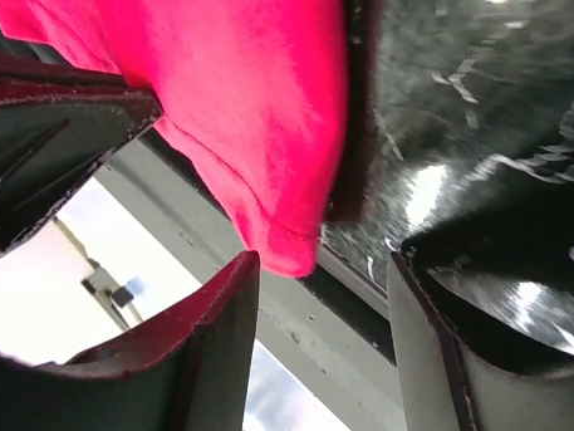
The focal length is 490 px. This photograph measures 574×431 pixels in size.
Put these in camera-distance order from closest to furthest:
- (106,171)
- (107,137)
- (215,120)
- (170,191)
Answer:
1. (215,120)
2. (107,137)
3. (170,191)
4. (106,171)

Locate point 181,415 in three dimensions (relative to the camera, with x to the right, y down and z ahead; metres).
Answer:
(-0.015, 0.029, 0.073)

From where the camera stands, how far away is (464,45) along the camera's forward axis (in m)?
0.086

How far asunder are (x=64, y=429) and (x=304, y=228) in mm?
109

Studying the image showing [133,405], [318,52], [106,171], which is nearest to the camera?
[133,405]

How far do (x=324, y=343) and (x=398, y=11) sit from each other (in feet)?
0.586

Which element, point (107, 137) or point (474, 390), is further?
point (107, 137)

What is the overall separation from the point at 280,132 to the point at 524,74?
0.225 ft

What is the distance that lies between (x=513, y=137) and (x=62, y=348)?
7.670 ft

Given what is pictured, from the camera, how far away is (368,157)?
12.8cm

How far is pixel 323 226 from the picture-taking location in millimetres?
171

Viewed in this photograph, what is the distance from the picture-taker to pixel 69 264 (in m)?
2.239

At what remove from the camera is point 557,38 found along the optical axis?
7.3cm

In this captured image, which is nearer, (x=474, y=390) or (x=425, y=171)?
(x=474, y=390)

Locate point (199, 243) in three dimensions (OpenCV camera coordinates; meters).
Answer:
(-0.051, 0.016, 0.295)

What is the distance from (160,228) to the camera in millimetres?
342

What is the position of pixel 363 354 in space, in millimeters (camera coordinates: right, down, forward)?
(33, 60, 213)

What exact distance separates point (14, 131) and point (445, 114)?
0.453 ft

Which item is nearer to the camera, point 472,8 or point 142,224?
point 472,8

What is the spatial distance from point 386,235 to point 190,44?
8.1 centimetres

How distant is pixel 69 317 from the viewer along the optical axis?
2.179m

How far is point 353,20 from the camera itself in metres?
0.103

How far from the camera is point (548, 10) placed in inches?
2.80
